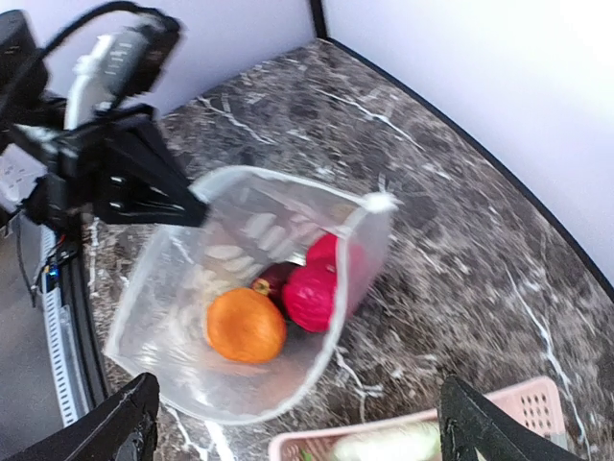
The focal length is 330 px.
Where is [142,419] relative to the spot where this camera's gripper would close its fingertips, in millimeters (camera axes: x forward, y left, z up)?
(-13, 47, -5)

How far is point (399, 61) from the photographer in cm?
60.0

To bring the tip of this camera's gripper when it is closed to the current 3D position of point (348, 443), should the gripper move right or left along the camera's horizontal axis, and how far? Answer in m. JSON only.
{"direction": "right", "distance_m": 0.052}

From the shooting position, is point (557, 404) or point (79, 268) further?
point (79, 268)

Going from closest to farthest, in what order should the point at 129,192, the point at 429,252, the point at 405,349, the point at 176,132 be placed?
the point at 129,192 → the point at 405,349 → the point at 429,252 → the point at 176,132

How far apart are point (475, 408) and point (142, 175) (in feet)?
0.658

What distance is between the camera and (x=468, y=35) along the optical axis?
0.398 metres

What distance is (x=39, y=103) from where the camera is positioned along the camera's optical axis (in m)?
0.179

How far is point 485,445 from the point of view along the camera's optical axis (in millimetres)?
62

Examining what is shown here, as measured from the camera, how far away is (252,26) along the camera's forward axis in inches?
27.00

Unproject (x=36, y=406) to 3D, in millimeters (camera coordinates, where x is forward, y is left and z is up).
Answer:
(398, 466, -313)

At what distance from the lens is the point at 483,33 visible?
14.62 inches

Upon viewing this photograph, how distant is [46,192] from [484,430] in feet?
2.264

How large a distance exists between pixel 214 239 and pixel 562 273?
45.8cm

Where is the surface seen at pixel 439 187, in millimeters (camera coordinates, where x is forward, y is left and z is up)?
(468, -216, 66)

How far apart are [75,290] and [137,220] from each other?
0.440 metres

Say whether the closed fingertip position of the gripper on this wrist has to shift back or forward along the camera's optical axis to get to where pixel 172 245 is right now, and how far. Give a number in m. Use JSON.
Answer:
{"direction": "forward", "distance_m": 0.124}

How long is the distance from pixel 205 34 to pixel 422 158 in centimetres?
55.1

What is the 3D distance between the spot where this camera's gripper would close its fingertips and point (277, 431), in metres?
0.316

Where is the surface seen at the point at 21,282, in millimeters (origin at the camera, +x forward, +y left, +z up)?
(545, 614, -114)

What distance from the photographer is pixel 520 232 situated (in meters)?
0.404

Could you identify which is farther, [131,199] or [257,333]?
[257,333]

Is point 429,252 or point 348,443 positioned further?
point 429,252

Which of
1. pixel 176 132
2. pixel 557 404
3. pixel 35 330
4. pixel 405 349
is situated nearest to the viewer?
pixel 557 404

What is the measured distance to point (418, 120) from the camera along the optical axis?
543 mm

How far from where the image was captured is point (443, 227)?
17.15 inches

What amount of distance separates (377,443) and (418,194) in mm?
344
